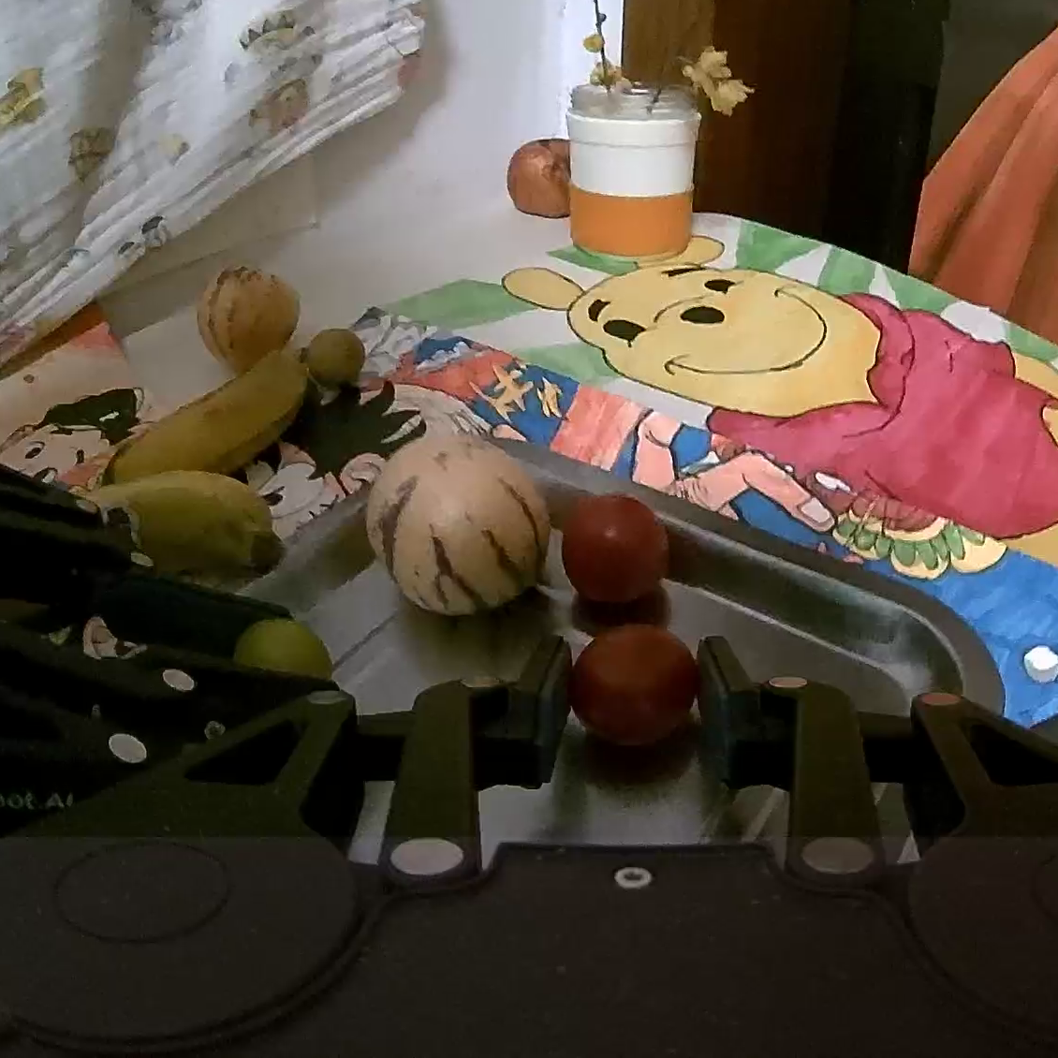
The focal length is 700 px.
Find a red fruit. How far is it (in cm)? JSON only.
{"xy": [614, 549], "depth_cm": 18.3}
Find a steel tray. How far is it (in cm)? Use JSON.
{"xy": [926, 638], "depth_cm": 16.8}
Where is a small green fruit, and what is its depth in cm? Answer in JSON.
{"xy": [282, 649], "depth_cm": 15.3}
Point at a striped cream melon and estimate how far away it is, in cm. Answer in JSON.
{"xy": [458, 527], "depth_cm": 17.1}
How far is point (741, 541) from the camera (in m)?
0.199
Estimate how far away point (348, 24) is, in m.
0.325
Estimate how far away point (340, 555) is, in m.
0.203
